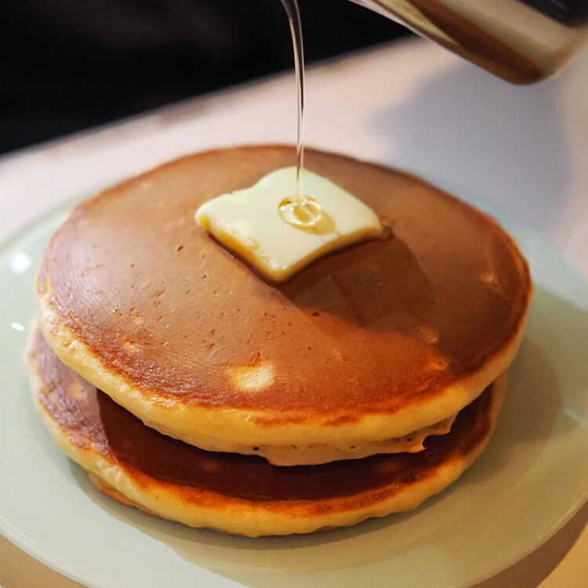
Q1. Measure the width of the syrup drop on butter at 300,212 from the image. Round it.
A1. 1 centimetre.

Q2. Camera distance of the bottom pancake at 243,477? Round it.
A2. 27 centimetres.

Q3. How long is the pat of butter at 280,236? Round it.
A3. 5 centimetres.

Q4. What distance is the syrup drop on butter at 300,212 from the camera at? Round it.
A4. 29 centimetres.

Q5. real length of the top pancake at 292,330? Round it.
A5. 13 centimetres.

